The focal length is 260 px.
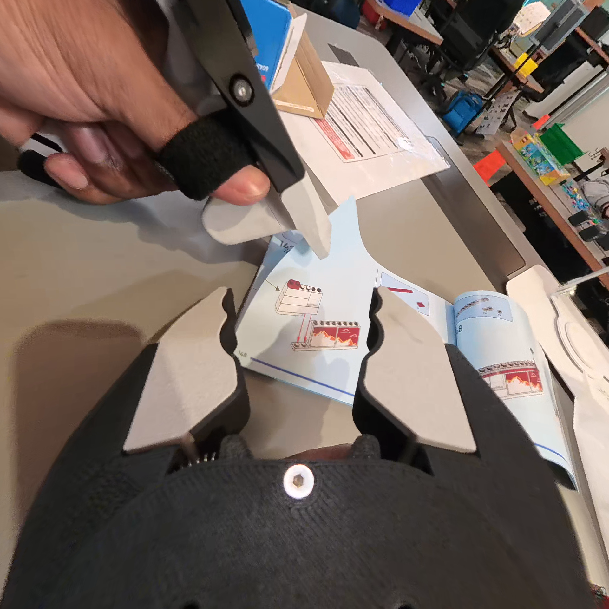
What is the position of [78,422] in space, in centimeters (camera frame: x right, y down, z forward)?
(-9.9, 5.2, 11.2)

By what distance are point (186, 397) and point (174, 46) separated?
115 mm

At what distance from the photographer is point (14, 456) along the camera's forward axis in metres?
0.101

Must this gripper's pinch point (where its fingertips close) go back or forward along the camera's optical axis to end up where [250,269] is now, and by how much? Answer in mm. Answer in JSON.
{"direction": "forward", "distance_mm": 36}

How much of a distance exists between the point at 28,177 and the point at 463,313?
12.62 inches

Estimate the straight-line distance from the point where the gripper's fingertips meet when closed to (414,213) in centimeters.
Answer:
23.1

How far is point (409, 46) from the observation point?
12.236 feet

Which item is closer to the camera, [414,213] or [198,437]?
[198,437]

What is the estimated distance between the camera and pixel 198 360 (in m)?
0.082

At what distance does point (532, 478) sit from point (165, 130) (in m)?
0.145

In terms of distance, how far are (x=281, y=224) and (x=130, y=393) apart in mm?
98

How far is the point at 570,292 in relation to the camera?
344 millimetres

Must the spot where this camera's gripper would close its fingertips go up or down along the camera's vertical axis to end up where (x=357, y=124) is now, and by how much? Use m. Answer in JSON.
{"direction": "up", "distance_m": 0.228}

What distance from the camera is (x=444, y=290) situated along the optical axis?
0.879 feet

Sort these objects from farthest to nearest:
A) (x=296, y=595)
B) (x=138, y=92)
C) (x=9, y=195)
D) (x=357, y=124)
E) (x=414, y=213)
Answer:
(x=357, y=124)
(x=414, y=213)
(x=9, y=195)
(x=138, y=92)
(x=296, y=595)

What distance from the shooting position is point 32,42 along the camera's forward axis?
74 mm

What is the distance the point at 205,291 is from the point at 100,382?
69 mm

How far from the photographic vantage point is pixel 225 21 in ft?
0.248

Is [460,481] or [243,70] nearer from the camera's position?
[460,481]

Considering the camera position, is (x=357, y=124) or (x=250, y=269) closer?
(x=250, y=269)

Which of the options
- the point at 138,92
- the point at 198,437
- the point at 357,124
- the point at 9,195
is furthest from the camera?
the point at 357,124

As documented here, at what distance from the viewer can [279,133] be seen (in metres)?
0.096

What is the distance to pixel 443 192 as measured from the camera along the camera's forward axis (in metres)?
0.363

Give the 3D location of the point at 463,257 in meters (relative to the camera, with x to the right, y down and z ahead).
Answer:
(0.195, -0.057, 0.313)

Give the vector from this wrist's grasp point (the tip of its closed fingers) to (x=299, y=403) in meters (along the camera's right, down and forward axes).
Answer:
(-0.002, 0.069, 0.012)

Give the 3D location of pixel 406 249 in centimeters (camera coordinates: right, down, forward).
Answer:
(10.7, -5.8, 26.9)

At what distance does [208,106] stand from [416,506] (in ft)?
0.445
